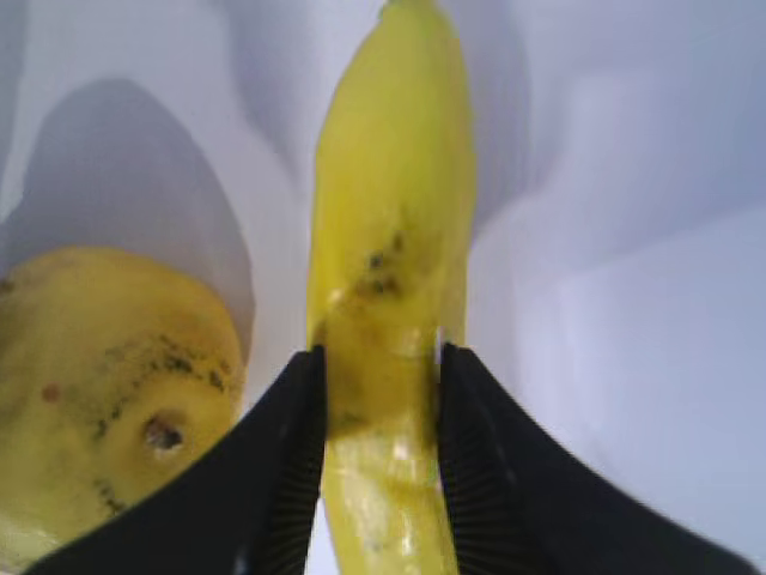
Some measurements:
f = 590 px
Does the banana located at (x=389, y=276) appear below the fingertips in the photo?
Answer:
no
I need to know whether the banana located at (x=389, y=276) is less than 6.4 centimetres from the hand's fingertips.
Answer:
yes
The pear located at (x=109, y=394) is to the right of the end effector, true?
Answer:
no
